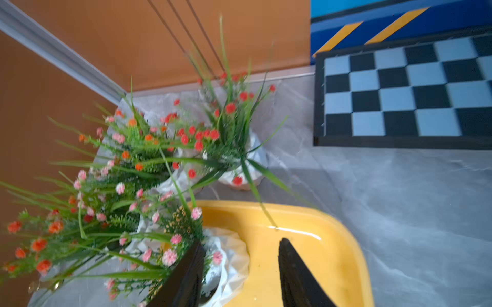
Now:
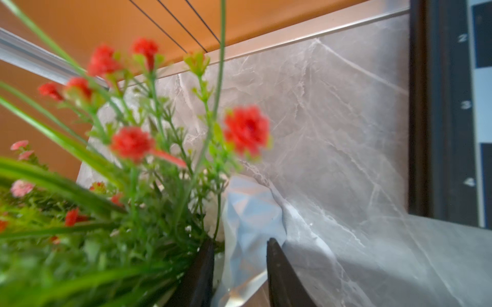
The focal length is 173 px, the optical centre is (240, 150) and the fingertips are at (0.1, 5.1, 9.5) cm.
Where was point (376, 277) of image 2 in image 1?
[302, 171]
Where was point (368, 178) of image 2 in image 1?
[300, 136]
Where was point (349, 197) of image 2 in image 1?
[293, 144]
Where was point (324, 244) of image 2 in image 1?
[283, 164]
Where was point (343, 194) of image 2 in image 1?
[290, 143]
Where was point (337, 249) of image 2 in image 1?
[288, 165]
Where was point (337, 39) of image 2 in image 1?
[288, 81]
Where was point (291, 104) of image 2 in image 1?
[269, 107]
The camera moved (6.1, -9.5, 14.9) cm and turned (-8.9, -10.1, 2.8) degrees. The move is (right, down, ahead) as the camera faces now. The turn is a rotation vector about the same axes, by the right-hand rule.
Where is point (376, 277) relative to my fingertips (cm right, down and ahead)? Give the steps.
Match in image 1: (302, 171)
Lens distortion: small
With the camera's turn undone = (302, 171) rotated by (8.9, 10.1, -2.8) degrees = (339, 141)
Parallax in y = 141 - 277 = -136 px
Pixels from centre = 141 - 150 = -9 px
Depth = (focal length * move down - pixels from centre * move ahead) / parallax = (173 * (-9.5) - (-9) * 14.9) / (-136) = (-1643.5 - (-134.1)) / (-136) = -1509.4 / (-136) = 11.1 cm
Right of the camera ≈ 8.8 cm
Down from the camera ≈ 7.7 cm
From the fingertips = (right, down, depth) - fingertips = (8.8, 7.7, 11.1) - (0.1, 5.1, 9.5) = (8.7, 2.6, 1.6) cm
Would the fingertips close on that exact spot? no
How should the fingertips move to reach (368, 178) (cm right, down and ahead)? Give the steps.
Match in image 1: (300, 136)
Lens distortion: small
With the camera's turn undone = (300, 136) rotated by (8.9, 10.1, -2.8) degrees = (338, 102)
Parallax in y = 102 - 178 = -76 px
Pixels from centre = 102 - 150 = -48 px
Depth = (focal length * move down - pixels from centre * move ahead) / parallax = (173 * (-9.5) - (-48) * 14.9) / (-76) = (-1643.5 - (-715.2)) / (-76) = -928.3 / (-76) = 12.2 cm
Right of the camera = (x - centre x) * depth / focal length = (368 - 240) * 12.2 / 173 = 9.0 cm
Down from the camera = (y - centre y) * depth / focal length = (178 - 150) * 12.2 / 173 = 2.0 cm
From the fingertips = (right, down, depth) - fingertips = (9.0, 2.0, 12.2) - (0.1, 5.1, 9.5) = (8.9, -3.1, 2.7) cm
Would the fingertips close on that exact spot? no
